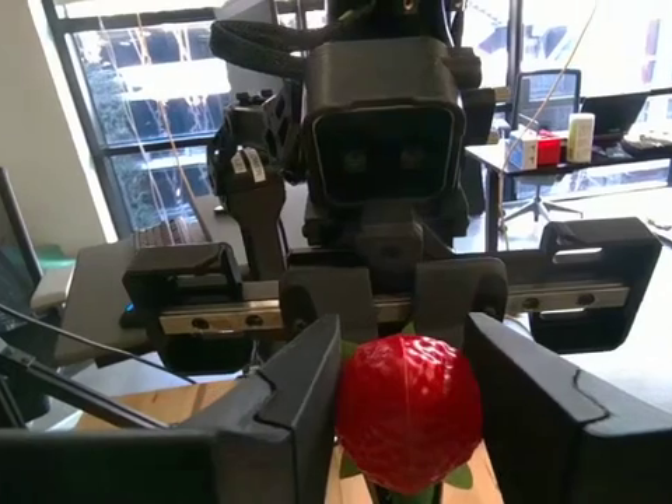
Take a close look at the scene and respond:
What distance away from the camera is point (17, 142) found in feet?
10.396

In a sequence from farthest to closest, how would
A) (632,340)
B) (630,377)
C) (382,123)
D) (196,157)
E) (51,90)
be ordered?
(196,157) > (51,90) > (632,340) > (630,377) > (382,123)

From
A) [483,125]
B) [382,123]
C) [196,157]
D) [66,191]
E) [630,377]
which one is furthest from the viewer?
[196,157]

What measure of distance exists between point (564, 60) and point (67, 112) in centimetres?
367.5

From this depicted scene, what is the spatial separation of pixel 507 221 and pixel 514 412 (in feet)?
11.908

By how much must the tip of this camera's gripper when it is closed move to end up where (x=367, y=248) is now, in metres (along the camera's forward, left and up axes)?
(0.052, 0.007, 0.020)

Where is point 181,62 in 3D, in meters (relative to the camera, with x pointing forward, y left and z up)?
(3.407, 1.135, 1.400)

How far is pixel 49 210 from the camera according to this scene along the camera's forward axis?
11.033 feet

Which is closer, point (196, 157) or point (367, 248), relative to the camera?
point (367, 248)

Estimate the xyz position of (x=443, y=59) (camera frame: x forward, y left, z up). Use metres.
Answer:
(0.142, -0.034, 0.061)

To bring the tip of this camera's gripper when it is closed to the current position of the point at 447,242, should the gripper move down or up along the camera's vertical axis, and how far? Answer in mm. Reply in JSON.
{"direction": "up", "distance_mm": 22}

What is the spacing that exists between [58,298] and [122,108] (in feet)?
8.602

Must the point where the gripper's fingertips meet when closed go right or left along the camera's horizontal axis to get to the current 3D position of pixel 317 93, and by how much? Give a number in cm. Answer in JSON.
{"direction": "left", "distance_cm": 2.4}

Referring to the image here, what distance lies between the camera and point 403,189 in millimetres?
159

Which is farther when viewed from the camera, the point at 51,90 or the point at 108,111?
the point at 108,111

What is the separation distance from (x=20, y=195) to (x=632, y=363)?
3897mm

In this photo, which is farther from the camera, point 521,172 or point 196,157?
point 196,157

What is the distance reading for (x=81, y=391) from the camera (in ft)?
1.936

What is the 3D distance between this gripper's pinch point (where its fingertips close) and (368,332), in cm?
3.5

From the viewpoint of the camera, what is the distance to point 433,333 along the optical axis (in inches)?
5.65

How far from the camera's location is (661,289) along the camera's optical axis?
98.25 inches

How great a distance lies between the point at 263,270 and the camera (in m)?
0.558

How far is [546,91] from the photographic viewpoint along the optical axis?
342.3cm

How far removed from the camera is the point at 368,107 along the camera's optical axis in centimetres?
13.4

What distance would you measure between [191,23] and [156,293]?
369.7 centimetres

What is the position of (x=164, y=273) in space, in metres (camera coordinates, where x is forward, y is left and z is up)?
(0.158, 0.058, -0.007)

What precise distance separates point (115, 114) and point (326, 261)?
12.622ft
